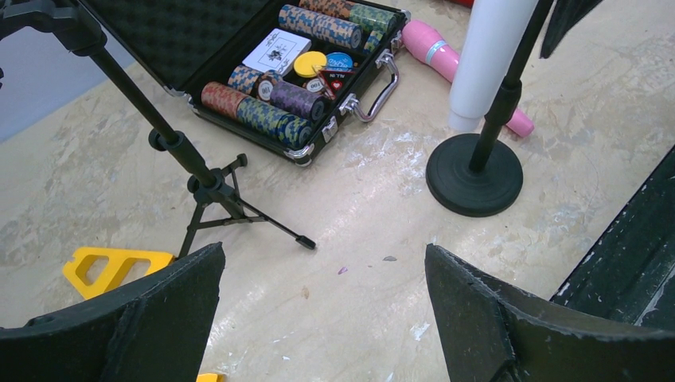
- What's the left-right separation from the fingertips to the pink microphone in millimetres?
- Right 131 mm
- how far away is the pink microphone from the camera in this shot
(in millimetres)
- Approx. 473 mm
